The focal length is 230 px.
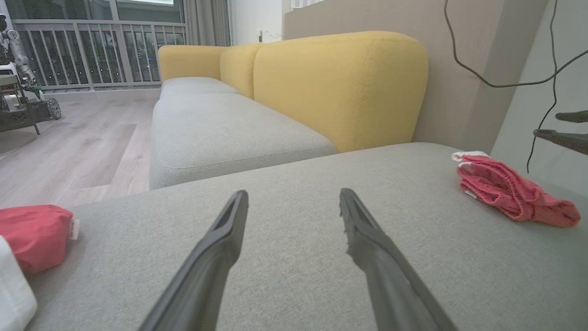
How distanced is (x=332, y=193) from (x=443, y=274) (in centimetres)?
18.4

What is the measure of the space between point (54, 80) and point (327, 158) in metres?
4.270

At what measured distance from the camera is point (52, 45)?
2.857m

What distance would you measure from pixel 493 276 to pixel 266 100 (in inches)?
54.75

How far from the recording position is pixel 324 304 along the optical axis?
215mm

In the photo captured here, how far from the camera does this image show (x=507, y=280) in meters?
0.254

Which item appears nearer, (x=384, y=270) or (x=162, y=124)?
(x=384, y=270)

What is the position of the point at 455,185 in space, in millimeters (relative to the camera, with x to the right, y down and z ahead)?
(308, 39, 436)

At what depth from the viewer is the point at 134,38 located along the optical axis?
3217 millimetres

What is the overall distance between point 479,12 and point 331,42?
45.0 centimetres

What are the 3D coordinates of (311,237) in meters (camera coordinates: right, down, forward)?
(0.022, 0.091, 0.290)

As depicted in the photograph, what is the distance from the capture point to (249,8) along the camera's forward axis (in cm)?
251.6

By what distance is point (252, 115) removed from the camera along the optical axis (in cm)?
95.8

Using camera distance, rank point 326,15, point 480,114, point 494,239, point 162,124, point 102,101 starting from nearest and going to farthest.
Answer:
point 494,239 < point 480,114 < point 162,124 < point 326,15 < point 102,101

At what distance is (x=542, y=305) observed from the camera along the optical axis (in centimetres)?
23.3

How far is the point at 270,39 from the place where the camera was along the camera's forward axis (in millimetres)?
2116

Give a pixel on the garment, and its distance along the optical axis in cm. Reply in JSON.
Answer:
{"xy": [511, 192], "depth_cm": 34.6}

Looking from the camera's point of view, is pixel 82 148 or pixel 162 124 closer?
pixel 162 124

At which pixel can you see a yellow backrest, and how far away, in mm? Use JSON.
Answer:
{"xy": [340, 85], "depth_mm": 801}
